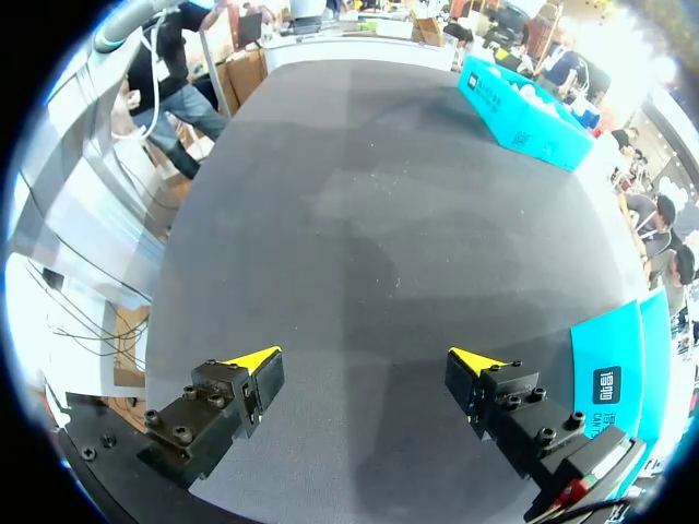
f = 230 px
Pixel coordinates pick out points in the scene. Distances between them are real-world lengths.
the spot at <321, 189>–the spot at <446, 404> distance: 32.6 cm
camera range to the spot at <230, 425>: 5.1 cm
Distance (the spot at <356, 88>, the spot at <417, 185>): 39.2 cm
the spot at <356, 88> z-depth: 47.4 cm
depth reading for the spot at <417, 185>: 33.2 cm
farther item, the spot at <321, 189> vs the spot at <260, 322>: The spot at <321, 189>
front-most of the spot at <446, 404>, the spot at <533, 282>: The spot at <446, 404>
